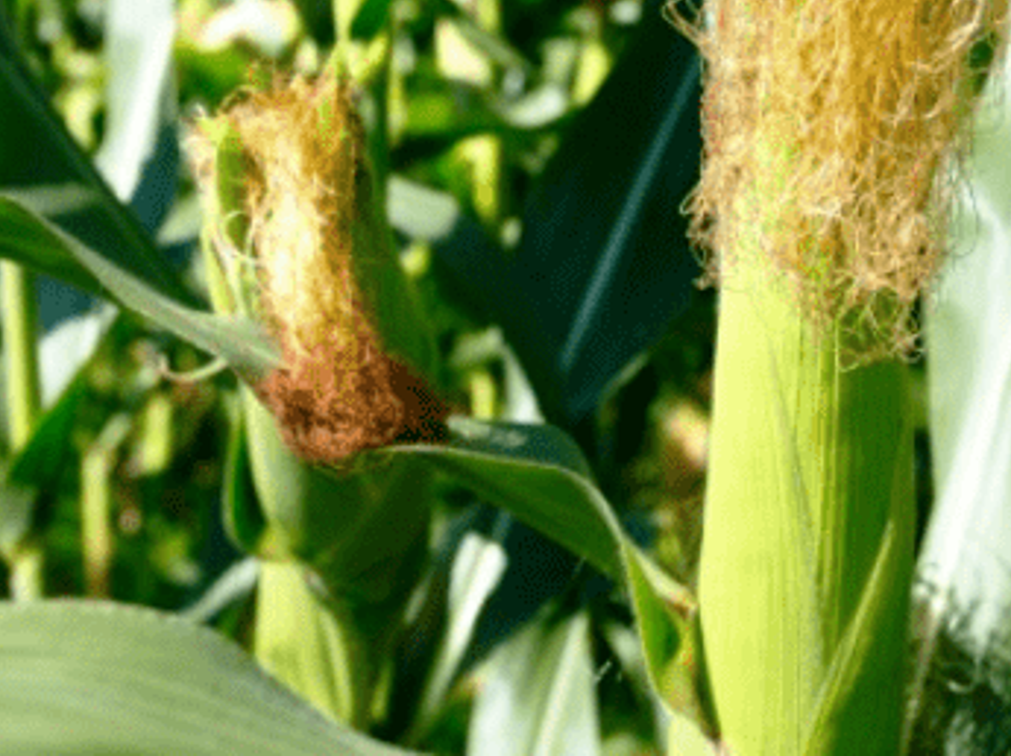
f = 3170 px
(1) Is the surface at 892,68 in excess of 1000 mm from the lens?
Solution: no
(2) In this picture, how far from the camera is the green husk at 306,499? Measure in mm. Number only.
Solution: 913
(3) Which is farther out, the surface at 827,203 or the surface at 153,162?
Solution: surface at 153,162
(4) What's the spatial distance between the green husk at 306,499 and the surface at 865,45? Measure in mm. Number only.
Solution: 255
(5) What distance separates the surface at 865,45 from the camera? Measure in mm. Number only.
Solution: 736
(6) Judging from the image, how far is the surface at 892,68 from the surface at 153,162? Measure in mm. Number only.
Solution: 399
